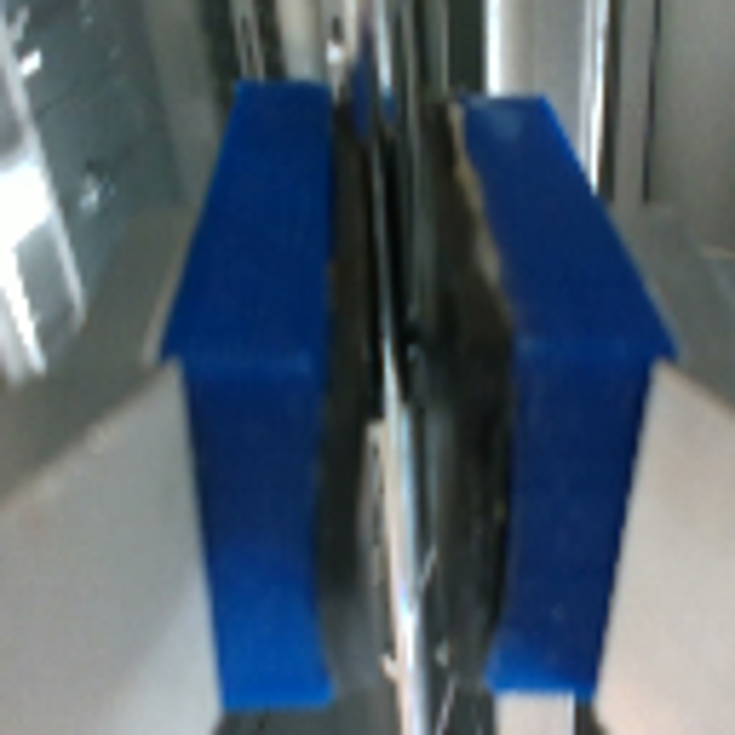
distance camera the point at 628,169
29.0 centimetres.

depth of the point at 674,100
Depth: 28.4 centimetres.

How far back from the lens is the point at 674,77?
The depth is 28.2 centimetres.

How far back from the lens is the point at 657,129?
28.9 centimetres or so.

